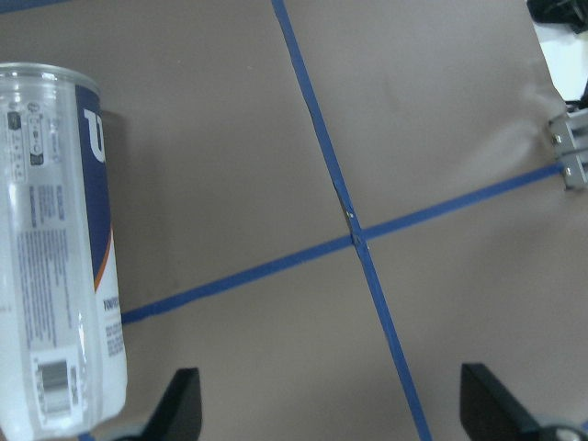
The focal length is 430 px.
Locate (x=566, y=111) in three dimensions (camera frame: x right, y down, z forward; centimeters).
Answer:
(25.1, -10.2, 39.3)

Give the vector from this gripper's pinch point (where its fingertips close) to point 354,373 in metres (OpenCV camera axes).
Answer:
(0.035, 0.064, 0.183)

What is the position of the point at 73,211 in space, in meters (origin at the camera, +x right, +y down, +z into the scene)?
(-0.127, -0.006, 0.244)

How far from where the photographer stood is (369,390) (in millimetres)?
346

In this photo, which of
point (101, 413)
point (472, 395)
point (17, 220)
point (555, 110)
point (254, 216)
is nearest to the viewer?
point (472, 395)

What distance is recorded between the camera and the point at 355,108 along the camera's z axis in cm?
35.3

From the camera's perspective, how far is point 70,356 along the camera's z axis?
0.236 metres

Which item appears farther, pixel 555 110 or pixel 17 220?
pixel 555 110

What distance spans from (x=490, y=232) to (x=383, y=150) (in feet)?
0.397

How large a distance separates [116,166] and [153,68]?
0.080 metres

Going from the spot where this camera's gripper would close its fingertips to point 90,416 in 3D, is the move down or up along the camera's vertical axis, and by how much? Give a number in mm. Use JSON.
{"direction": "down", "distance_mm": 54}

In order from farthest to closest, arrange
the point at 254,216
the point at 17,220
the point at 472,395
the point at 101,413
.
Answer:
the point at 254,216
the point at 101,413
the point at 17,220
the point at 472,395

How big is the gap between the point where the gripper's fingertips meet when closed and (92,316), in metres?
0.156

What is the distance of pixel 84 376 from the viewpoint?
0.239 meters

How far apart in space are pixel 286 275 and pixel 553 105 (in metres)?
0.294

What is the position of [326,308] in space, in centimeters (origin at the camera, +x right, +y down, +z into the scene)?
(2.5, 6.9, 34.1)

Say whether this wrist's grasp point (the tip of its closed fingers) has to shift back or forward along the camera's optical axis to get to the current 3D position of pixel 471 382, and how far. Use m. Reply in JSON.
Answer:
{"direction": "back", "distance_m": 0.025}

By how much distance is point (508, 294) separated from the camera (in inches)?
14.79

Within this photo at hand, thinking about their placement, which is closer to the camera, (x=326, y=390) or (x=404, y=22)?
(x=326, y=390)

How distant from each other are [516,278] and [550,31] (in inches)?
9.42

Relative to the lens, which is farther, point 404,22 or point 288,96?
point 404,22

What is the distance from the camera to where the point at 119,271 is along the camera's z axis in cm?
31.0

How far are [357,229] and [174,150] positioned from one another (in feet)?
0.516

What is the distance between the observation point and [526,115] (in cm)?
38.7

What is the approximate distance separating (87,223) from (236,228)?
0.110m

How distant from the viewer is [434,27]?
0.371 m

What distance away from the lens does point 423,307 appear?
358mm
